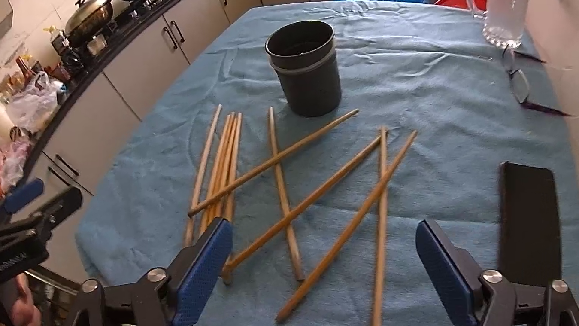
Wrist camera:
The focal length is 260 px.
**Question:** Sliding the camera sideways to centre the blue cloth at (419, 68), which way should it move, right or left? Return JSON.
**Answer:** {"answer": "right"}

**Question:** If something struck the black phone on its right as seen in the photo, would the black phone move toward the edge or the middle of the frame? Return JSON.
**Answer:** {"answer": "the middle"}

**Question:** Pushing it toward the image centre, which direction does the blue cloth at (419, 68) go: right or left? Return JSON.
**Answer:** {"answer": "left"}

